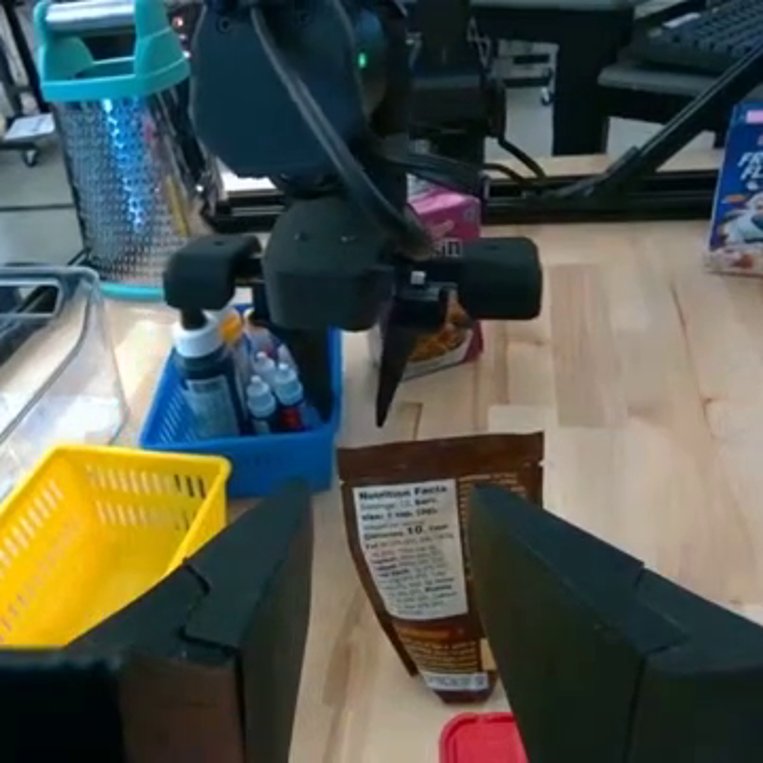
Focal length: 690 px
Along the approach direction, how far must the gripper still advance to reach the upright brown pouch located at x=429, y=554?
About 0.141 meters.
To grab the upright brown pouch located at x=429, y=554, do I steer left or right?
Right.
